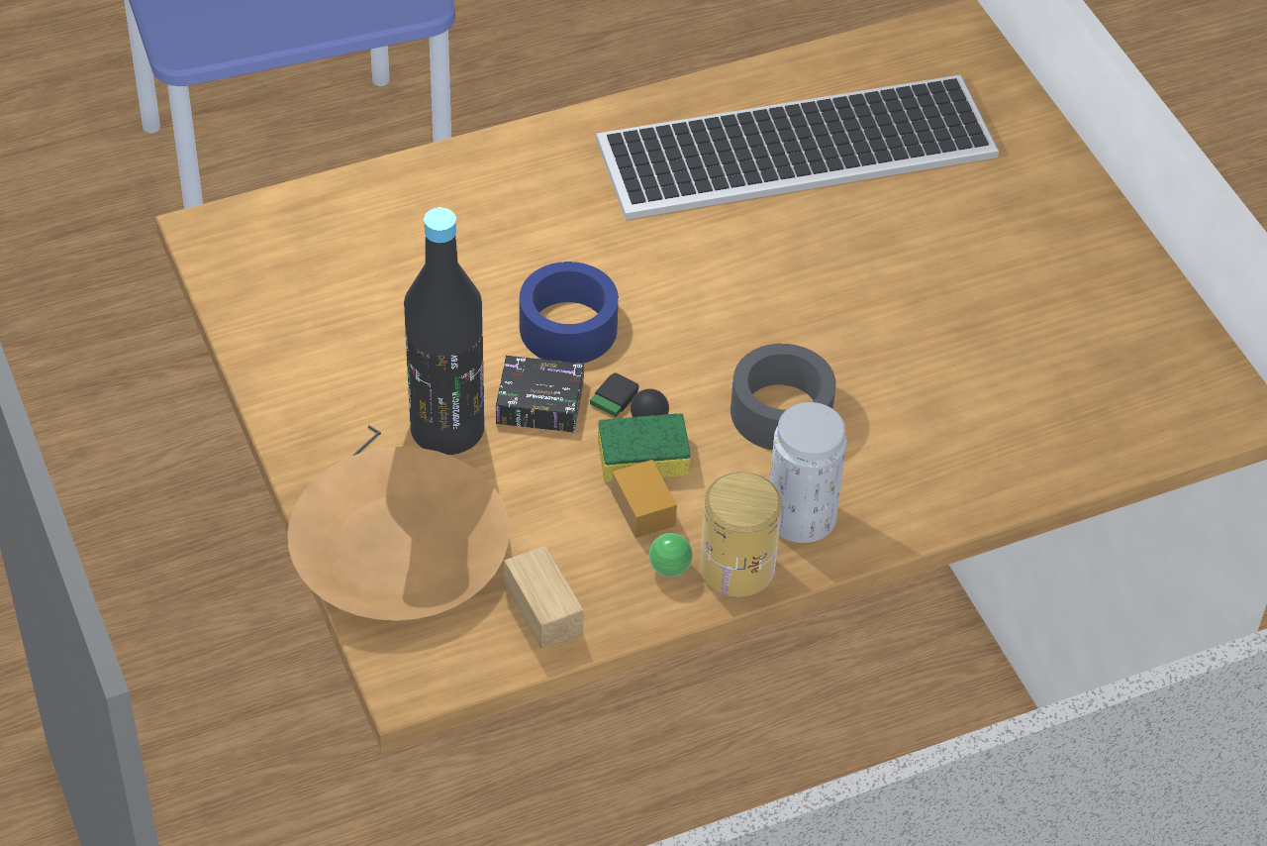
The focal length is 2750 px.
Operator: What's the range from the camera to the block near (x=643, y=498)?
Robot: approx. 272 cm
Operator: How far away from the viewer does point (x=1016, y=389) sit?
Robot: approx. 287 cm
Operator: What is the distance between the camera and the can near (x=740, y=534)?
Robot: approx. 261 cm
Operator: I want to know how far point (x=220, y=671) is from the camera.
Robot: approx. 372 cm
